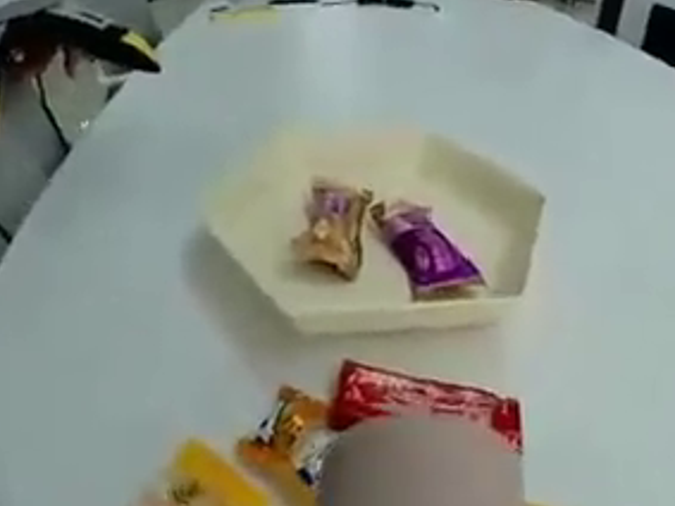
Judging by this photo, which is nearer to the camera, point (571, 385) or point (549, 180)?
point (571, 385)

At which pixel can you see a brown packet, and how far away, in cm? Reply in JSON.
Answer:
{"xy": [327, 227], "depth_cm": 30.3}

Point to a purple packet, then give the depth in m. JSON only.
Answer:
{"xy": [430, 254], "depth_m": 0.287}

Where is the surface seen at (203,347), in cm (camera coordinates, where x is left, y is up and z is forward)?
(7.1, -4.7, 25.7)

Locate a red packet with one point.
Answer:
[425, 402]

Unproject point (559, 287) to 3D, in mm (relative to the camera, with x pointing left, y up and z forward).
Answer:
(-140, -19, 300)

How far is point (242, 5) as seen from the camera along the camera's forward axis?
1.104 metres

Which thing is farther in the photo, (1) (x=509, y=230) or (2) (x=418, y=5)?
(2) (x=418, y=5)

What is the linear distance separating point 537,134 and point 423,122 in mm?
127

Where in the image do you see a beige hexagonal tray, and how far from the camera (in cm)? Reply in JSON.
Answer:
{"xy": [361, 309], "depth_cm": 24.0}

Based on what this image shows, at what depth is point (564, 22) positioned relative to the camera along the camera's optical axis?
1.329 m

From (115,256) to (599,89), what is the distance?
0.738 metres

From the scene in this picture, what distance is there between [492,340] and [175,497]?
7.09 inches

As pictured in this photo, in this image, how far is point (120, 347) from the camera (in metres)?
0.257

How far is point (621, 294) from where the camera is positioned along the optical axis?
0.971ft

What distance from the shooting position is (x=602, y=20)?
3112 mm

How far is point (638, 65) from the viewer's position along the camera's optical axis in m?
0.970

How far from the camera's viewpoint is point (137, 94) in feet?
1.979

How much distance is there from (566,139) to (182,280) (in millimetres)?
423

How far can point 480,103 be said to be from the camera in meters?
0.575

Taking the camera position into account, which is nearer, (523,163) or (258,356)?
(258,356)
